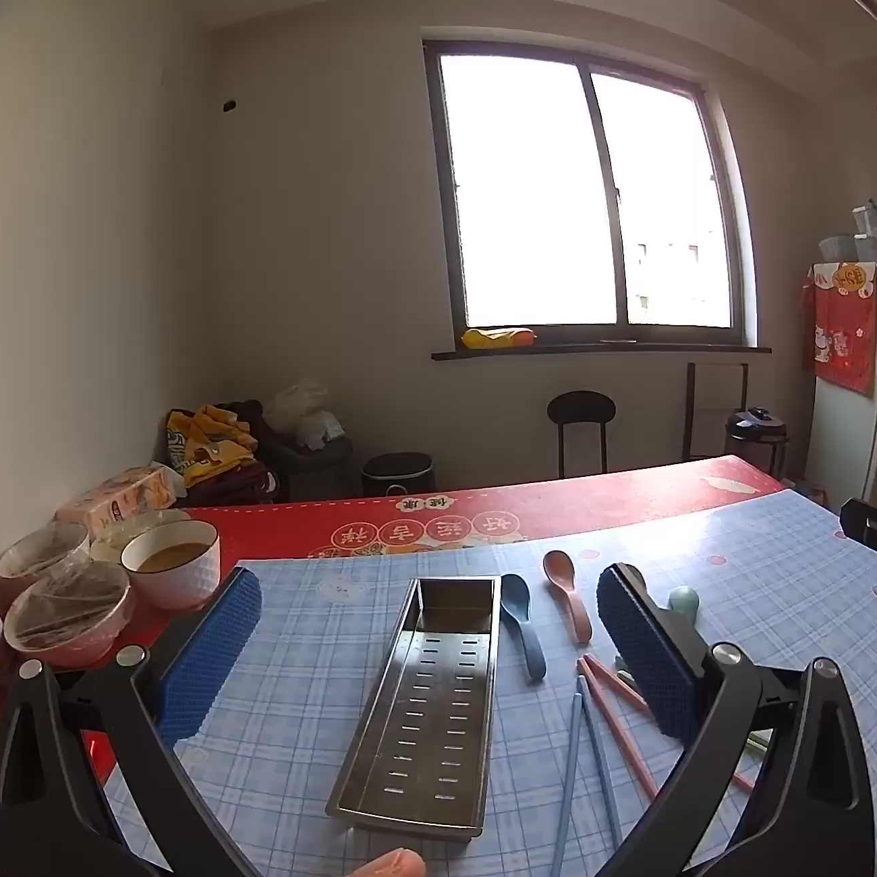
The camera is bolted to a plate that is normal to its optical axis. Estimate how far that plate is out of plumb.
roughly 16 degrees
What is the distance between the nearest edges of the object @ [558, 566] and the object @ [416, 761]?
roughly 6.9 centimetres
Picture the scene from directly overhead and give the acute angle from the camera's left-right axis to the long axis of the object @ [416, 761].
roughly 82 degrees
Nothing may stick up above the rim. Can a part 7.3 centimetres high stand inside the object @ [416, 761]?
no
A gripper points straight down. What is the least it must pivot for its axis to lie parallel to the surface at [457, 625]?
roughly 89 degrees
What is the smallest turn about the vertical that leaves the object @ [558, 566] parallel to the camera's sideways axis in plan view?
roughly 85 degrees
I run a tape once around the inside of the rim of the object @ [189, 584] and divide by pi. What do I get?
roughly 14.1 centimetres
